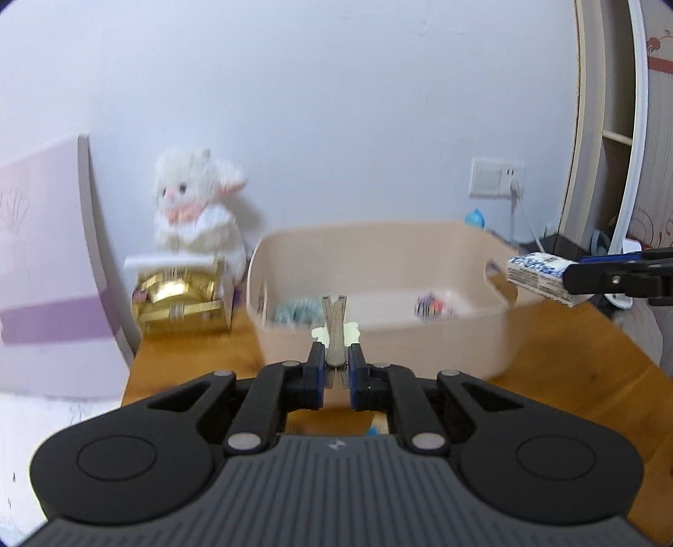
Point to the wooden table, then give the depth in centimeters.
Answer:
(589, 358), 33.0 centimeters

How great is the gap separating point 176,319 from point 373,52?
0.555m

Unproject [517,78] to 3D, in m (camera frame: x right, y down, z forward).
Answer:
(0.426, -0.468, 0.548)

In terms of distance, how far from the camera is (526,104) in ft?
1.928

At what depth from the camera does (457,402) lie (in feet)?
0.248

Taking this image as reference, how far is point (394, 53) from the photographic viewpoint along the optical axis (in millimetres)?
481

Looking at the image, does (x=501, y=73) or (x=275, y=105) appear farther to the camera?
(x=501, y=73)

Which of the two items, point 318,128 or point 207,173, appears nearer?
point 207,173

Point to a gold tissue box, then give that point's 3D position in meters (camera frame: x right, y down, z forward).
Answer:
(181, 303), at (-0.205, 0.037, 0.373)

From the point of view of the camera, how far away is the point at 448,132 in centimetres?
58.7

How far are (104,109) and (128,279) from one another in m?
0.350

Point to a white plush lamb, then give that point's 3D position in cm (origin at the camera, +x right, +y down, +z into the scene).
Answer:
(198, 219), at (-21.0, -8.4, 43.3)

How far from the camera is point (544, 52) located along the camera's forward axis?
1.700ft

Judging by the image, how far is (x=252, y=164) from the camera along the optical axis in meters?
0.530

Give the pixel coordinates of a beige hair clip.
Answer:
[335,333]

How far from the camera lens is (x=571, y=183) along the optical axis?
728mm

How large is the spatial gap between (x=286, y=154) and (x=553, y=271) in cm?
48.3

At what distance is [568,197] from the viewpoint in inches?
29.58

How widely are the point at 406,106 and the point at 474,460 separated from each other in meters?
0.622

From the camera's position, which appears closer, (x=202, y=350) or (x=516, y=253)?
(x=516, y=253)

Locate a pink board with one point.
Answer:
[46,261]

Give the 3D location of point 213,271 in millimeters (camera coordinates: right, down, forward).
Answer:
(-170, -6, 403)

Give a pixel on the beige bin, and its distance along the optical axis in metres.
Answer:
(379, 337), 0.235 metres
